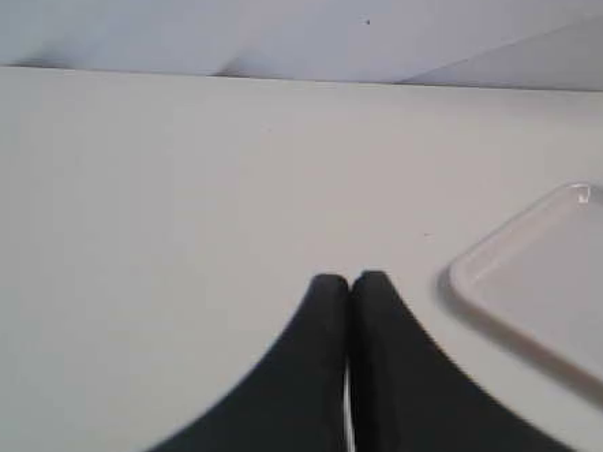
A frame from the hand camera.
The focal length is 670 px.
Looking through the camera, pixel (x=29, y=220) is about 50.6 cm away.
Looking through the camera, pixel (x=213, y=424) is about 7.3 cm away.
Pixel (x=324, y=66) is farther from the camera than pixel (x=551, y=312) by 32.6 cm.
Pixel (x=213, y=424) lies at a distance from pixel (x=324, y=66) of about 69.6 cm.
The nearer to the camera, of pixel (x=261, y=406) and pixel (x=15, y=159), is pixel (x=261, y=406).
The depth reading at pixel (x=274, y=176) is 55.5 cm.
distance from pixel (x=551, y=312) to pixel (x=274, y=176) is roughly 24.5 cm
